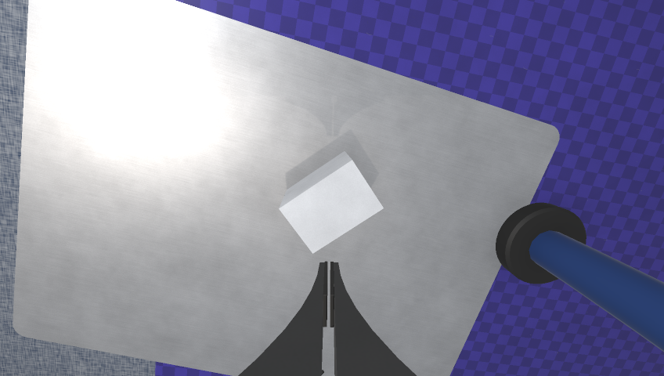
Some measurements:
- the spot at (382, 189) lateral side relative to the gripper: right
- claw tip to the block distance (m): 0.110
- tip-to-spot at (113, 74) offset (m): left: 0.199; up: 0.110; forward: 0.163
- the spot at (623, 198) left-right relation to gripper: right
